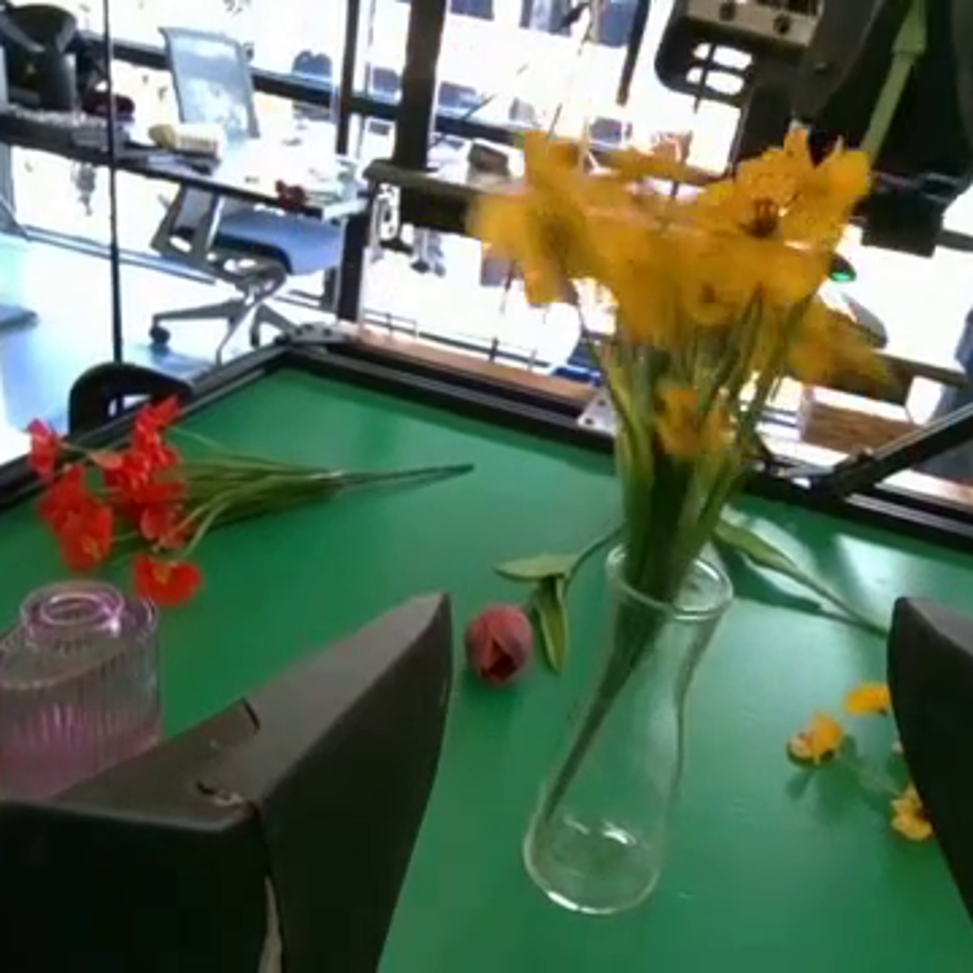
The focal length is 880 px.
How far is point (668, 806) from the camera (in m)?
0.362
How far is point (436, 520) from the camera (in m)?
0.606
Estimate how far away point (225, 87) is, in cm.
281.9
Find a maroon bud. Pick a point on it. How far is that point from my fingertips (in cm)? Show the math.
Where the fingertips would meet: pixel (656, 647), depth ≈ 11.0 cm
Maroon bud: pixel (498, 633), depth ≈ 45.3 cm
Ahead = object depth − fingertip depth = 45.3 − 11.0 = 34.3 cm
Right of the fingertips ≈ -5.0 cm
Down from the fingertips ≈ 5.3 cm
Distance = √(ahead² + right² + down²) = √(34.3² + (-5.0)² + 5.3²) = 35.1 cm
